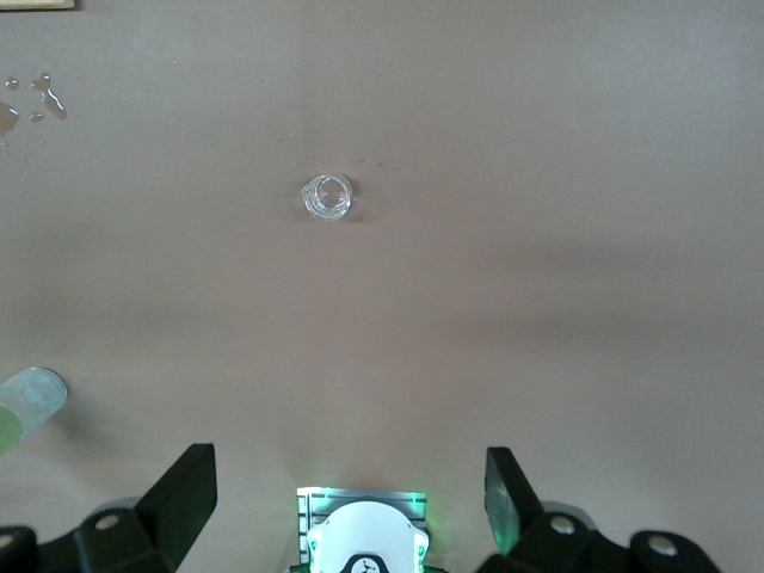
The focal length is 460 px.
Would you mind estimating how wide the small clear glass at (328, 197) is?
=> 0.061 m.
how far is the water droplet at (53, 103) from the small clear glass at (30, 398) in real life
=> 0.372 m.
